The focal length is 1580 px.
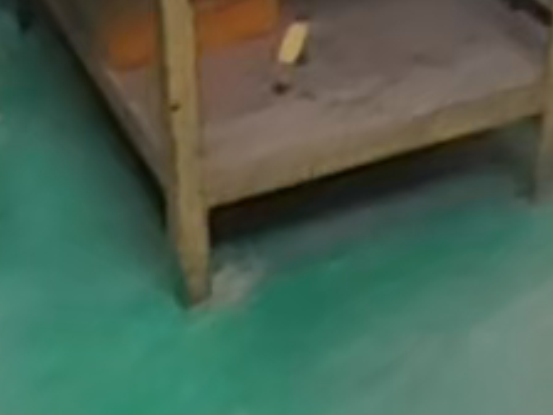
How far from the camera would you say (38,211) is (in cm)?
152.0

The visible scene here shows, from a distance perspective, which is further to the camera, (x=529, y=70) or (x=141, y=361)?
(x=529, y=70)

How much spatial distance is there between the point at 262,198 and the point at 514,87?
0.252 meters

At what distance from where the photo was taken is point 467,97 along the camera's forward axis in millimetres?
1429

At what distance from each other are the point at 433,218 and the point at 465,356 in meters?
0.156

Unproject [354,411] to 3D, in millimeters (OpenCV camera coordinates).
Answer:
(65, 171, 1342)

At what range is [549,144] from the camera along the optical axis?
151.6cm

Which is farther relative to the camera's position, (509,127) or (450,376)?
(509,127)

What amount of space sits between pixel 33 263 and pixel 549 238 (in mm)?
487

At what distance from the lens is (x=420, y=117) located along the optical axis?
1.405 meters

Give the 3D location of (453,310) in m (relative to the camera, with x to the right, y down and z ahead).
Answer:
(0.156, 0.091, 1.431)

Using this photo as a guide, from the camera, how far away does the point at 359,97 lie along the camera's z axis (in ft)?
4.690

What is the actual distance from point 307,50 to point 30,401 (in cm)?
43.6

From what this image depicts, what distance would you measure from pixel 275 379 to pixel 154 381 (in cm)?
10.0

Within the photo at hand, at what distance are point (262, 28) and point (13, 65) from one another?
0.351 metres

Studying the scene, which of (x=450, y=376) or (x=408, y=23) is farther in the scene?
(x=408, y=23)

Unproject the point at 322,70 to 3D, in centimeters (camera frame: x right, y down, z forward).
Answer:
(4.2, -12.8, 149.1)

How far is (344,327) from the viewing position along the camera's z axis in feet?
4.520

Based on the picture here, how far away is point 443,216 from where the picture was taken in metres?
1.510

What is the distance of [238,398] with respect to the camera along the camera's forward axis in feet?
4.244

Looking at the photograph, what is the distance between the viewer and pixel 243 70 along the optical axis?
57.21 inches
